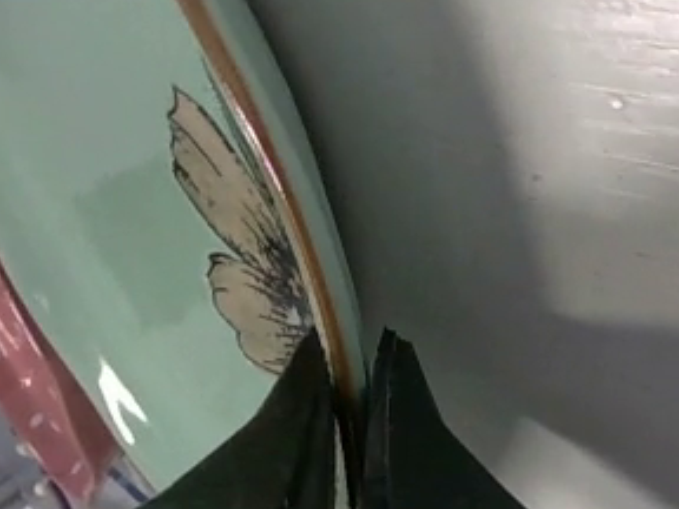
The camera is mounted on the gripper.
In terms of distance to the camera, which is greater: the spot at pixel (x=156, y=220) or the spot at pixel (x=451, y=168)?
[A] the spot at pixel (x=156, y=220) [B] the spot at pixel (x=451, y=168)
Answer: [A]
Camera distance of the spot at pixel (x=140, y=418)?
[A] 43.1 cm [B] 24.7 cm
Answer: [B]
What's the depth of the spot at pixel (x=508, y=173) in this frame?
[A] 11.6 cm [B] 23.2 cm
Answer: [A]
